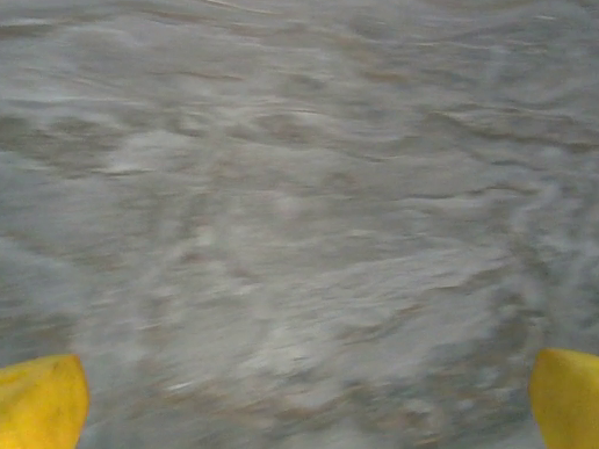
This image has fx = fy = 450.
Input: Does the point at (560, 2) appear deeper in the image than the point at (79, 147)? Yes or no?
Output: Yes.
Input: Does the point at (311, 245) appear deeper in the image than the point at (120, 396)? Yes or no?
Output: Yes.
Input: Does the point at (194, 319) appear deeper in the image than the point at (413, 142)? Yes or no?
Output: No.
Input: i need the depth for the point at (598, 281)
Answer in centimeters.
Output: Approx. 25.5 centimetres.
